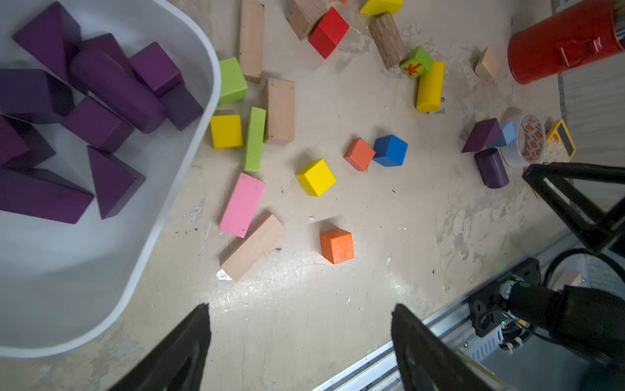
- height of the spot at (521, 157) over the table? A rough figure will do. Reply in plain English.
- It's 2 cm up.
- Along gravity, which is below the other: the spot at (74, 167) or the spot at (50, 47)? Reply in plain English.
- It's the spot at (74, 167).
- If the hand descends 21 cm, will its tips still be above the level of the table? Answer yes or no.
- no
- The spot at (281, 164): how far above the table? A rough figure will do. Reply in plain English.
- Its height is 0 cm.
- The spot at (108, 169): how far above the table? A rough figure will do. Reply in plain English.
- It's 3 cm up.
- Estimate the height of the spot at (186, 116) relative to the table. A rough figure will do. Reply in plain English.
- Its height is 2 cm.
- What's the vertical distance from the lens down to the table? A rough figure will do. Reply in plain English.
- The camera is at 25 cm.
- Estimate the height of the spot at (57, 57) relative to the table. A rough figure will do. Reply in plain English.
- It's 3 cm up.
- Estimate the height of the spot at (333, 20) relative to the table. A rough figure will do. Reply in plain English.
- Its height is 3 cm.
